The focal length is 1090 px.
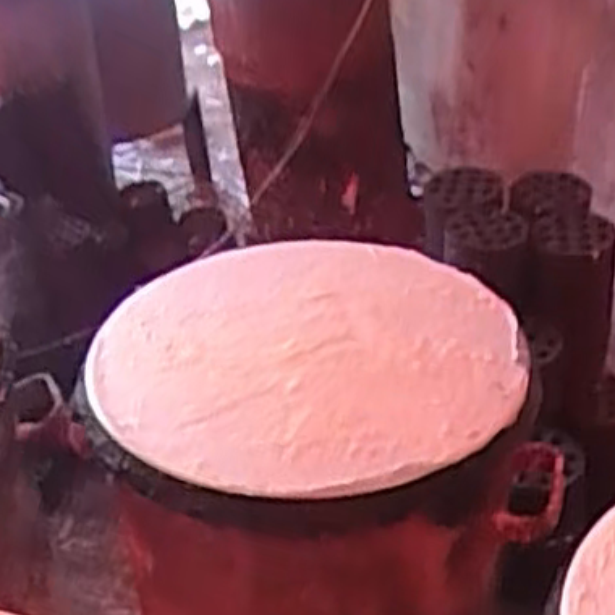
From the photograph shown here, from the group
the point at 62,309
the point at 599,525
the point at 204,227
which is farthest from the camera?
the point at 204,227

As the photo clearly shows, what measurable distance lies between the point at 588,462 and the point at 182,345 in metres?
0.633

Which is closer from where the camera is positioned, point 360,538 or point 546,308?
point 360,538

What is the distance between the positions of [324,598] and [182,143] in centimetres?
220.4

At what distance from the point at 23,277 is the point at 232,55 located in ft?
2.410

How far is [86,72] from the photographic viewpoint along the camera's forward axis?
1.994 meters

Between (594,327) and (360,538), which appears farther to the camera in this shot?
(594,327)

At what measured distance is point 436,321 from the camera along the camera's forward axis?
0.991 metres

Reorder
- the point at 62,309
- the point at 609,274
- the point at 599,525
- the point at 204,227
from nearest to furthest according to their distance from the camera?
the point at 599,525
the point at 609,274
the point at 62,309
the point at 204,227

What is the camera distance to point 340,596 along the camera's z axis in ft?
2.868

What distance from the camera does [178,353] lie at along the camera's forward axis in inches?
37.30

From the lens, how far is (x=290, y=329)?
38.76 inches

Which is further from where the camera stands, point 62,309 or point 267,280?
point 62,309

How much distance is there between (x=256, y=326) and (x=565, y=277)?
1.703 ft

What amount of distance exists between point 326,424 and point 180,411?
0.118 m

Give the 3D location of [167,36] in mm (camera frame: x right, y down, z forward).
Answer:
(-336, -649, 2678)

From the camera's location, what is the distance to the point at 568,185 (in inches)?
56.40

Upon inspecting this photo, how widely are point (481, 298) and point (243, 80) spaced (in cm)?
135.7

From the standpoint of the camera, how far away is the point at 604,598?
74.3cm

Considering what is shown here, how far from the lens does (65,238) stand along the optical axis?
1948 millimetres

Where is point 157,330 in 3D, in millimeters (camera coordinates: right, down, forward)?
(-136, 22, 997)

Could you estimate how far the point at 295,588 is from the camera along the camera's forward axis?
88.2 cm

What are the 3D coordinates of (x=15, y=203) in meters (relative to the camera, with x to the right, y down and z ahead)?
(-0.492, -0.175, 1.858)
